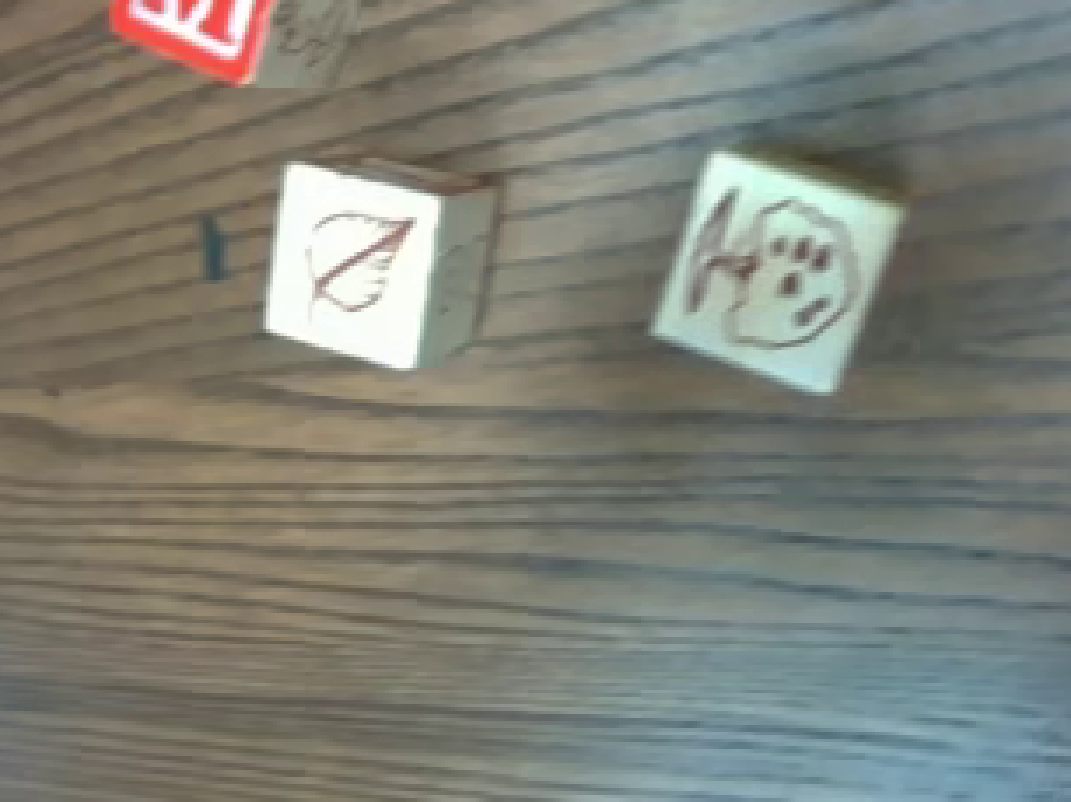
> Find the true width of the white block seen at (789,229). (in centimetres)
Approximately 2.9 centimeters.
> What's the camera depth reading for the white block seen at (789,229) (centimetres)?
Approximately 16.9 centimeters.
